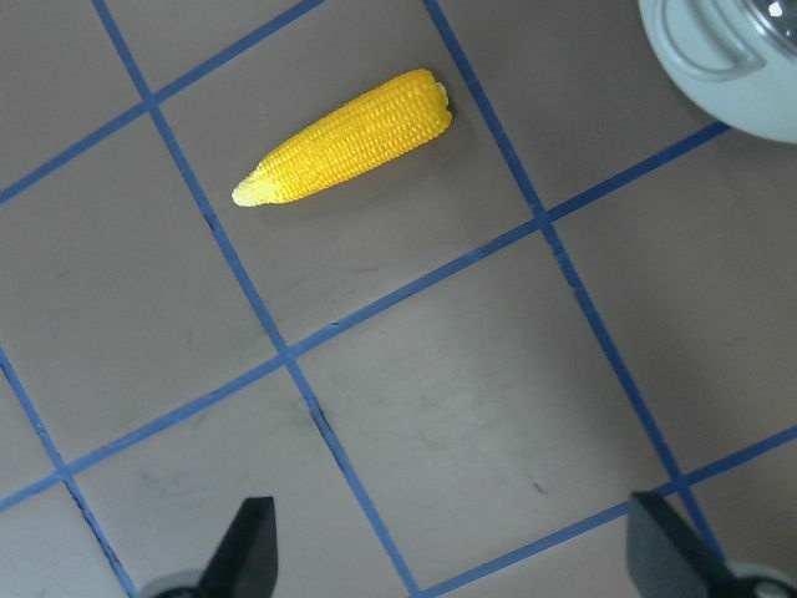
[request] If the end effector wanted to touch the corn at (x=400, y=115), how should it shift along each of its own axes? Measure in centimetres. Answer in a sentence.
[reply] It's 1.4 centimetres left, 16.5 centimetres up and 27.9 centimetres forward.
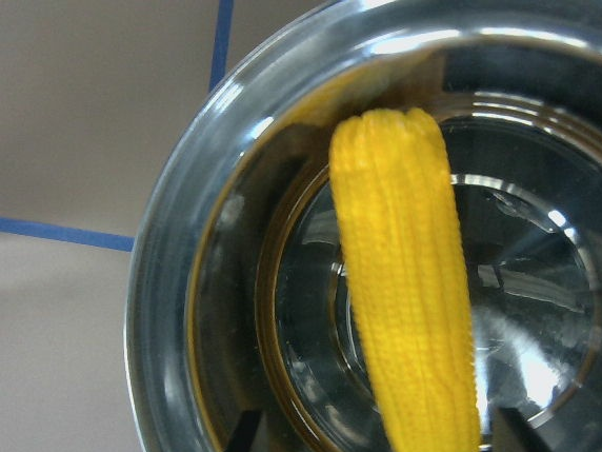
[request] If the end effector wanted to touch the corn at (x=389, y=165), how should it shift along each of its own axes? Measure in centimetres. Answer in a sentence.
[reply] It's 0.8 centimetres right, 8.9 centimetres up and 4.4 centimetres forward.
